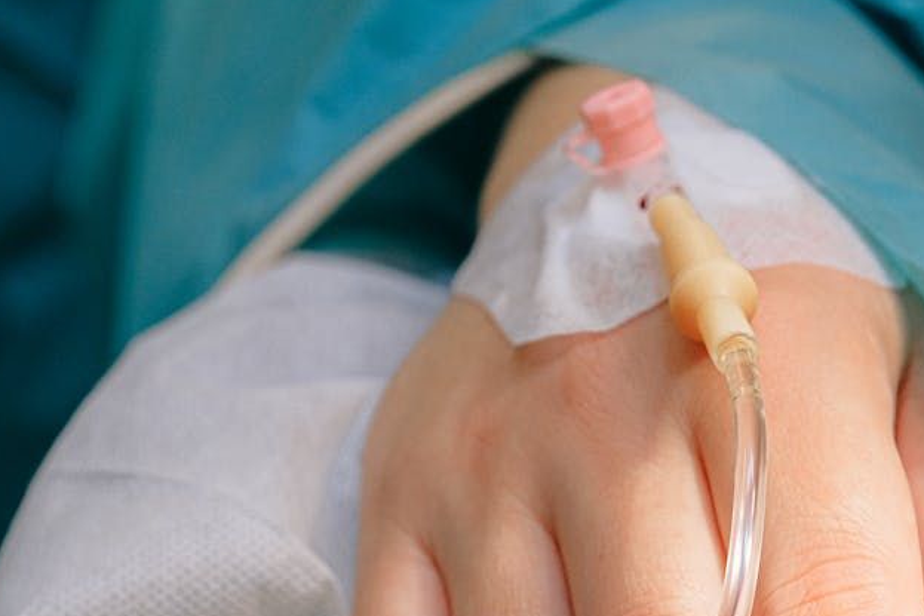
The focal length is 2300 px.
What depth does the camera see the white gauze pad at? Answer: 0.352 m
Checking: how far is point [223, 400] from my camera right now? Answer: 0.381 m
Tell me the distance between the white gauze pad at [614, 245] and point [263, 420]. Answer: 0.067 m
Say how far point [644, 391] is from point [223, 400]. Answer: 0.080 m
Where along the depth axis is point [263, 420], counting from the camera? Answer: 0.377 m
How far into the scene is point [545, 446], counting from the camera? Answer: 0.339 m
